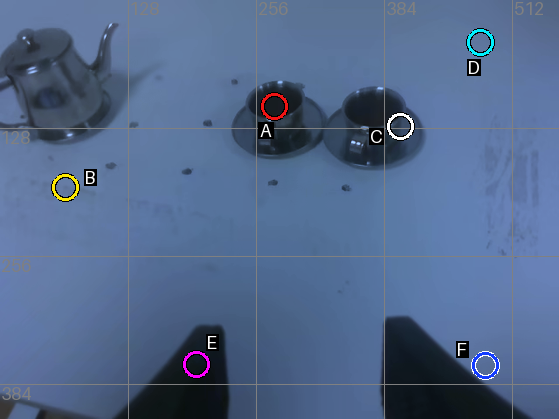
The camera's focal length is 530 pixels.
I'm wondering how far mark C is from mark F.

roughly 0.224 meters

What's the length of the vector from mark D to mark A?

roughly 0.258 meters

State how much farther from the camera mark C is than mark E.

roughly 0.395 meters

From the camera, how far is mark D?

roughly 0.607 meters

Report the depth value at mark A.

roughly 0.534 meters

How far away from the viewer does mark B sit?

roughly 0.525 meters

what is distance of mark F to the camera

roughly 0.366 meters

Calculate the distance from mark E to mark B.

roughly 0.474 meters

